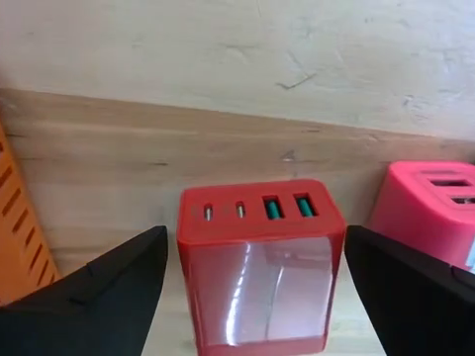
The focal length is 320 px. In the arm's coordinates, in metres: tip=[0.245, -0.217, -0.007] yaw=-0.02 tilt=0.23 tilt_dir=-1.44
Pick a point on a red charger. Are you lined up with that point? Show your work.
Red charger: pixel (261, 267)
Going straight down, the gripper lands at: (259, 236)
Gap right in the picture ≈ -0.002 m
Gap up in the picture ≈ 0.013 m (measured parallel to the ground, though from here the point appears below the landing spot)
Picture right, in the arm's axes = (cos(yaw), sin(yaw)) = (cos(-0.02), sin(-0.02)) = (1.000, -0.020)
Picture up, in the arm's axes = (-sin(yaw), cos(yaw)) = (0.020, 1.000)
Move = gap right × picture right + gap up × picture up = -0.002 × (1.000, -0.020) + 0.013 × (0.020, 1.000) = (-0.002, 0.013) m
Target = tip + move = (0.245, -0.217) + (-0.002, 0.013) = (0.243, -0.204) m
Length of the move = √((-0.002)² + 0.013²) = 0.013 m
Lined up (within 0.02 m)? 0.013 < 0.02, so yes
